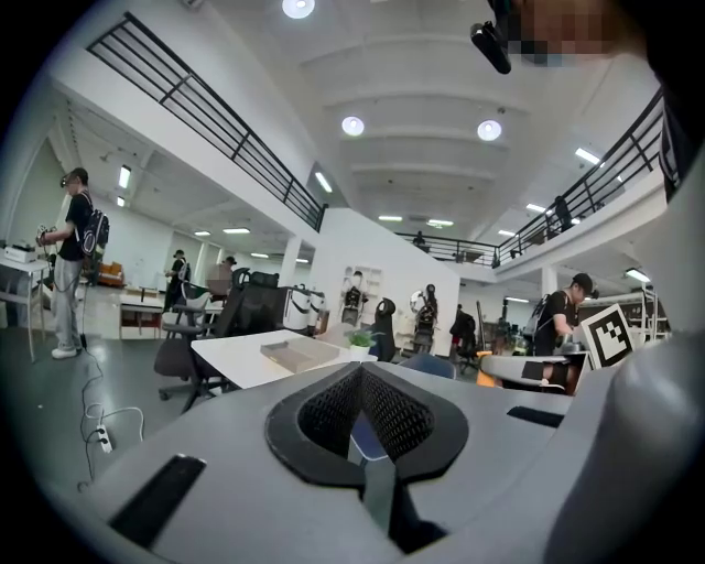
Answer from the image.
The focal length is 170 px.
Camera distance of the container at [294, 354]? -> 0.752 m
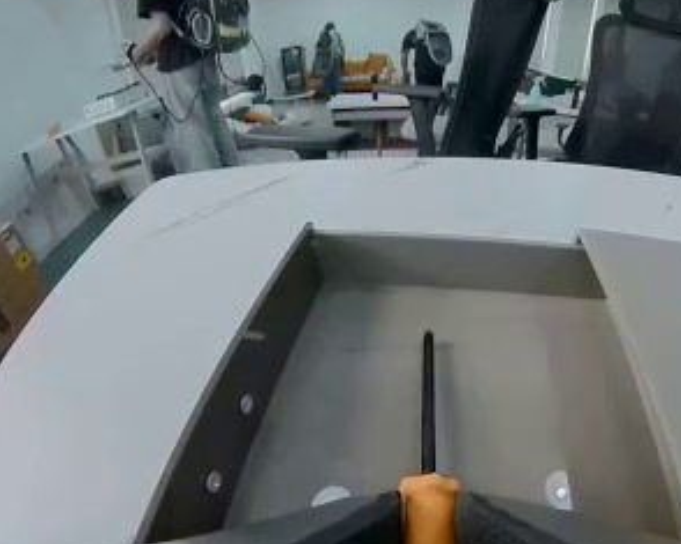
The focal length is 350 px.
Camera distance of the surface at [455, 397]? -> 0.148 m
